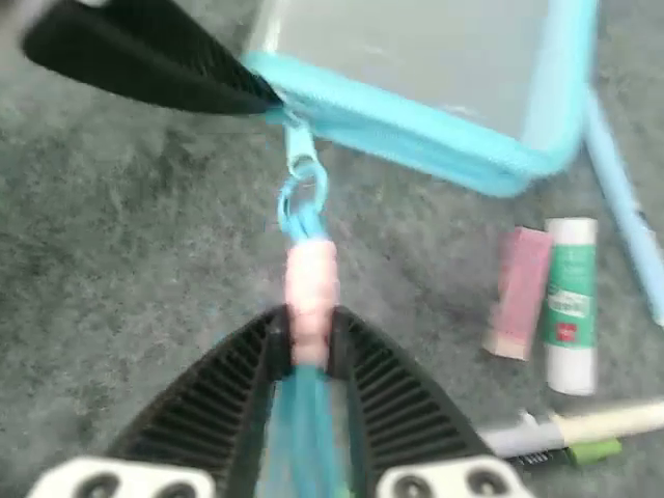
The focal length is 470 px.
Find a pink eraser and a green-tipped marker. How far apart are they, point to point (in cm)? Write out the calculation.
Pink eraser: at (517, 293), depth ≈ 21.0 cm
Green-tipped marker: at (595, 452), depth ≈ 22.4 cm
Gap in the image plane ≈ 8.9 cm
Depth gap = 22.4 − 21.0 = 1.4 cm
Distance = √(gap in the image plane² + depth gap²) = √(8.9² + 1.4²) = 9.0 cm
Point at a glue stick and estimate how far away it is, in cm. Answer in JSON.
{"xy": [568, 307], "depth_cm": 21.3}
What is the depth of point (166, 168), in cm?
20.1
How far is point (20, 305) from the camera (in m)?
0.20
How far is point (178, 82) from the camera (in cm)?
12.0
